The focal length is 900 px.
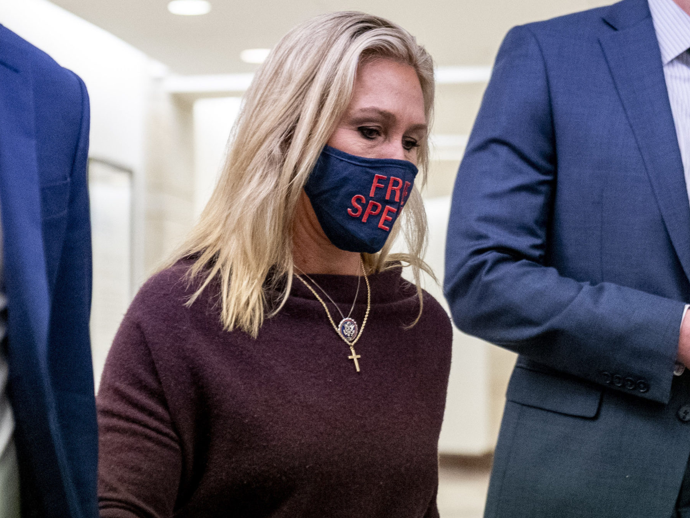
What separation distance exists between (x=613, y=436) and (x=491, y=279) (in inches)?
11.9

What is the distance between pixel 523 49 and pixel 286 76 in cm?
44

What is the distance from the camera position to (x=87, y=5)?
3985mm

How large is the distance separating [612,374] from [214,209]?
2.20 feet

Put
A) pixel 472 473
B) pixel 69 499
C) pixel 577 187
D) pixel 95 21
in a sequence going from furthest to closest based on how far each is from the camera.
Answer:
pixel 472 473, pixel 95 21, pixel 577 187, pixel 69 499

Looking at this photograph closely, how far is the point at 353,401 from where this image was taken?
4.36 ft

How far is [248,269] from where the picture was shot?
1.36m

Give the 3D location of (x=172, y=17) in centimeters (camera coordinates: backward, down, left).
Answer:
(-407, -109, 78)

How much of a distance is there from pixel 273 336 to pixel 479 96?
12.2 ft

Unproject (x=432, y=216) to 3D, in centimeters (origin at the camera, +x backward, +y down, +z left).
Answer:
(-518, -24, -50)

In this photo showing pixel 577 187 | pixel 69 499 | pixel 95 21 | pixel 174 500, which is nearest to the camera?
pixel 69 499

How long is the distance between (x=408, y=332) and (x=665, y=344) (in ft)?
1.30

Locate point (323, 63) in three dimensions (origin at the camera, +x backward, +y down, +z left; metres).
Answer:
(-1.40, -0.30, 0.03)

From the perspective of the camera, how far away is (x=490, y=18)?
4.12 m

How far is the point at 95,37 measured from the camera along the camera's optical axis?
4.28 meters

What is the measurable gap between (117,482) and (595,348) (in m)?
0.72

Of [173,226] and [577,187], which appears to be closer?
[577,187]

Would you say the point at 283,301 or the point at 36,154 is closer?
the point at 36,154

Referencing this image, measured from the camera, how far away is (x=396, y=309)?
150cm

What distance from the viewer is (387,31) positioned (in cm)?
148

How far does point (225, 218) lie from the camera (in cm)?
143

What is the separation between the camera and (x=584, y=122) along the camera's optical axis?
1.49m

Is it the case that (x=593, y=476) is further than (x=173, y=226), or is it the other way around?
(x=173, y=226)
